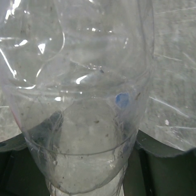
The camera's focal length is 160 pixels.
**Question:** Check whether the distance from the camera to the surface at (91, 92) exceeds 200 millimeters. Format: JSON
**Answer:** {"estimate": true}

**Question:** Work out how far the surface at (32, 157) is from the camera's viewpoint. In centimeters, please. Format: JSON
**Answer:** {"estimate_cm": 8.2}

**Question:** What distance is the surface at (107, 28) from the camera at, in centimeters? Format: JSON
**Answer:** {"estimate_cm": 32.4}

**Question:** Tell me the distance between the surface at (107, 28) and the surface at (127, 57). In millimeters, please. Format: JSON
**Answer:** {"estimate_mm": 75}

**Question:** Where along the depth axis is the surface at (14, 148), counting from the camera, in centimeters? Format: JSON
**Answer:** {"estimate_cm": 6.9}

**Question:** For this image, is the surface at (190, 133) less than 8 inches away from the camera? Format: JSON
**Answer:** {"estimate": false}

